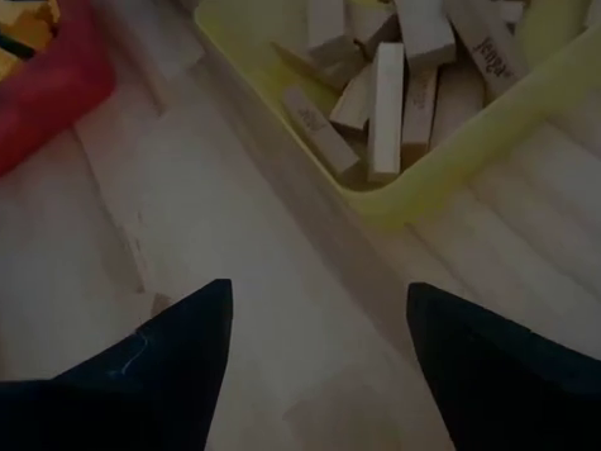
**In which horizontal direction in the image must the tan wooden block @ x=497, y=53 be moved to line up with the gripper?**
Left.

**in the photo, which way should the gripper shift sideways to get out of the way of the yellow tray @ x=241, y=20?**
Right.

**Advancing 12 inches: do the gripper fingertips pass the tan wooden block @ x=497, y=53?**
Yes.

